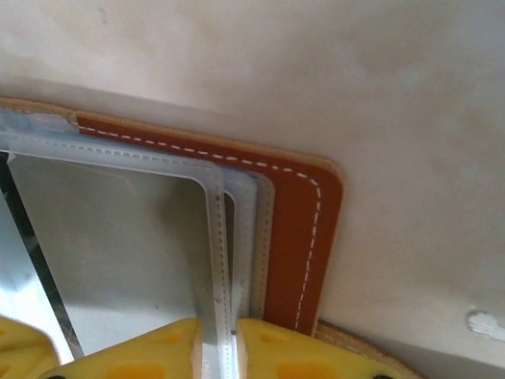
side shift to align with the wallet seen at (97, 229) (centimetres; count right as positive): -3
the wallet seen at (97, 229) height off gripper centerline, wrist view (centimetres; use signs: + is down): -3
